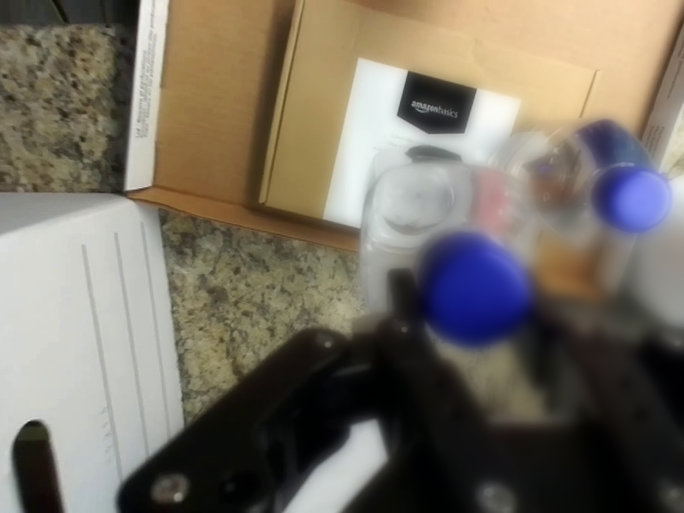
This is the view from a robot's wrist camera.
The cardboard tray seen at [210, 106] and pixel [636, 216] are 330 millimeters apart.
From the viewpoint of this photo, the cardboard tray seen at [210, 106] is 431 millimeters away.
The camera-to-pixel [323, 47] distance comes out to 390 millimeters.
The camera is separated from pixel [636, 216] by 229 millimeters.
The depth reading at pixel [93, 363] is 360 millimeters.
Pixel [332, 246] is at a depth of 417 millimeters.
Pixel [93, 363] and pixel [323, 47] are 275 millimeters apart.
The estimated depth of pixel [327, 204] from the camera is 420 millimeters.
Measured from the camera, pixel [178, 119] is 436 millimeters away.
